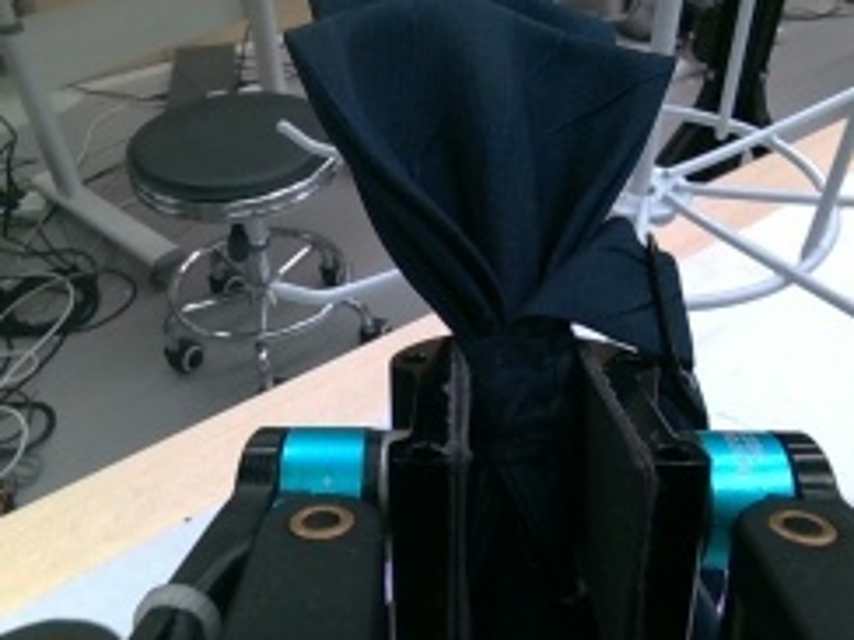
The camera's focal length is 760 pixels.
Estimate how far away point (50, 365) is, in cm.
139.4
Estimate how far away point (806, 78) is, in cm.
221.9
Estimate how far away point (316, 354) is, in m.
1.402
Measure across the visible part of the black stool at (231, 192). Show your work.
Real span ≈ 43.5 cm
Edges: (204, 99), (275, 337)
Span in the image = √((275 - 204)² + (337 - 99)²) = 248 px
